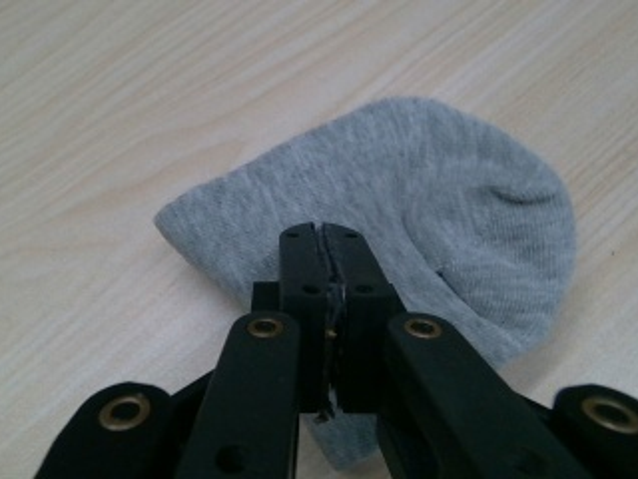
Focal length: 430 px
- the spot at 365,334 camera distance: 8 cm
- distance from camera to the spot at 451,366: 6 cm
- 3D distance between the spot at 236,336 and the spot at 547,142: 12 cm
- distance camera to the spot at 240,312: 11 cm
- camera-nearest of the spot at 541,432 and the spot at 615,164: The spot at 541,432
